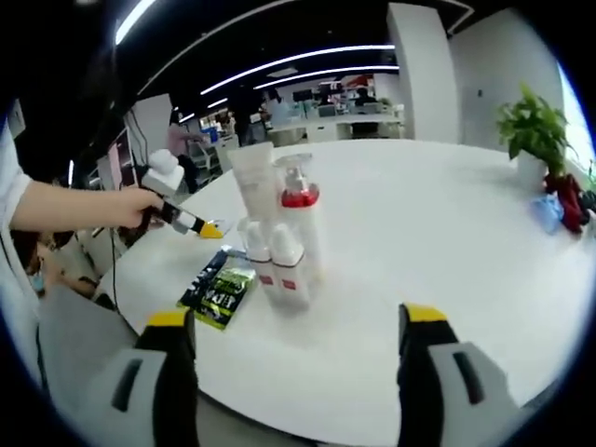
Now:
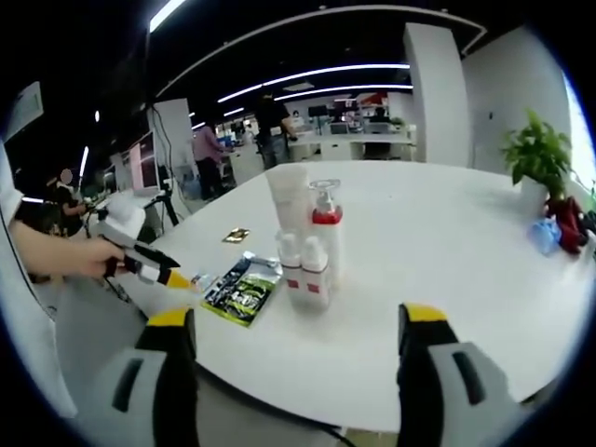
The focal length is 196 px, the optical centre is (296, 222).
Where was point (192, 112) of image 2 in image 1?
[175, 106]
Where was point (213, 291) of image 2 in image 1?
[189, 291]
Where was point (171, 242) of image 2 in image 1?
[149, 240]
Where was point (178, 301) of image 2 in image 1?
[156, 303]
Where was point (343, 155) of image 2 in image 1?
[329, 136]
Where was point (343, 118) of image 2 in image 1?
[329, 101]
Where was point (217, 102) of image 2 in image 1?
[200, 95]
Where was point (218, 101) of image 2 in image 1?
[201, 93]
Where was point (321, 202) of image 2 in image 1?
[291, 181]
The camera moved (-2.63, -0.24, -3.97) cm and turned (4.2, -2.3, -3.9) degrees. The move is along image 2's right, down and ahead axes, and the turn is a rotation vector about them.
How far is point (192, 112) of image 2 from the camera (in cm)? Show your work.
Match in image 1: (175, 106)
Lens distortion: too large to triangulate
Depth ≈ 399.6 cm
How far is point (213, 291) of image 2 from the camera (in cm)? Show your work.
Match in image 1: (189, 291)
Lens distortion: too large to triangulate
Depth ≈ 31.8 cm
